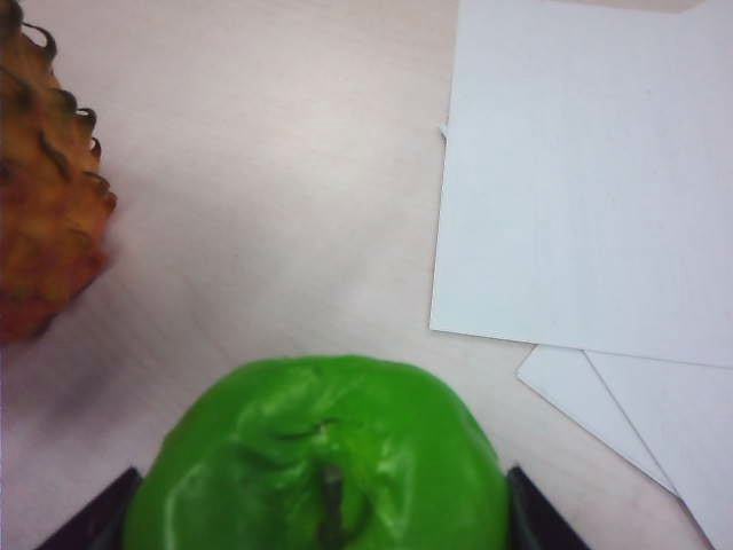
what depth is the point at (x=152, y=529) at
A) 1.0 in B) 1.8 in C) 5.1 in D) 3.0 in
D
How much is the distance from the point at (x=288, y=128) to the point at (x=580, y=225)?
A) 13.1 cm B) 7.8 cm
A
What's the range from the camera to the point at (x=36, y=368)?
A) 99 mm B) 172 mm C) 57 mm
B
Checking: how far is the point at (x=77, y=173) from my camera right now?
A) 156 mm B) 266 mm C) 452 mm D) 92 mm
A
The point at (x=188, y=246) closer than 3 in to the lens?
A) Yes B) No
B
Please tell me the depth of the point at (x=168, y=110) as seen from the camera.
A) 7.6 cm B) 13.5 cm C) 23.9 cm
C
